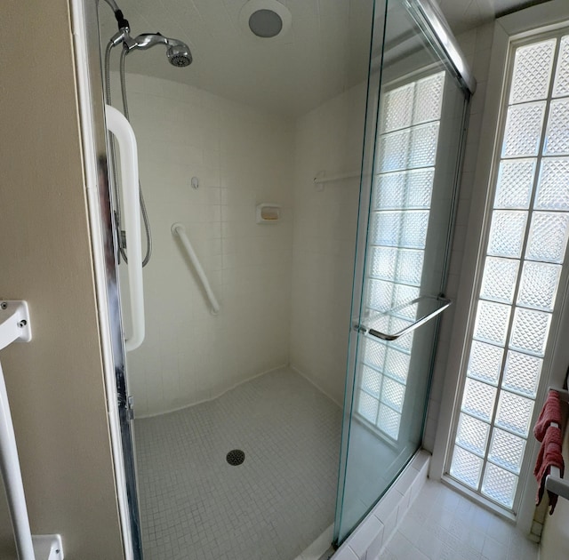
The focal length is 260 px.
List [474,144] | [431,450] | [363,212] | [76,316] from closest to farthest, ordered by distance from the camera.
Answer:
1. [76,316]
2. [363,212]
3. [474,144]
4. [431,450]

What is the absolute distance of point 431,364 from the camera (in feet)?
4.43

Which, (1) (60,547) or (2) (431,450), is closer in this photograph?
(1) (60,547)

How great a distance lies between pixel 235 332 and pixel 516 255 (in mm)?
1749

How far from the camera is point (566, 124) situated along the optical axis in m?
0.96

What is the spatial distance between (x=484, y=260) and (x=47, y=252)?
1495 millimetres

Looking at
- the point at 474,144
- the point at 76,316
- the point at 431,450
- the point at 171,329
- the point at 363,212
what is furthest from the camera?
the point at 171,329

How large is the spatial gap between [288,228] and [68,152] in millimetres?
1826

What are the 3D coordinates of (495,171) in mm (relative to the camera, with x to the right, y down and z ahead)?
(909, -469, 1101)

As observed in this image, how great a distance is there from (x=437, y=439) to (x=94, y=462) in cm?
154

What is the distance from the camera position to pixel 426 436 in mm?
1414

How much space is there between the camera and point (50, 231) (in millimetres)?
386

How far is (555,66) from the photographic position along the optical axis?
96cm

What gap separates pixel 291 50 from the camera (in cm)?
125

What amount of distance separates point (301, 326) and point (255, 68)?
5.86ft

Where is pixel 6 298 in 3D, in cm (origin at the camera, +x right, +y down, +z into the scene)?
(-43, 3, 39)

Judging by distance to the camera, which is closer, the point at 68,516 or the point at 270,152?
the point at 68,516

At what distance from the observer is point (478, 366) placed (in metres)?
1.23

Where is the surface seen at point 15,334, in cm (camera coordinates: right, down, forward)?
(-39, 8, 38)

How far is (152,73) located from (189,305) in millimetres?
1351

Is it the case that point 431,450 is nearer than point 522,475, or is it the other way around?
point 522,475

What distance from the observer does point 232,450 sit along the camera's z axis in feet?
4.92

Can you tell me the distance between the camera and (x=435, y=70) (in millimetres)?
978
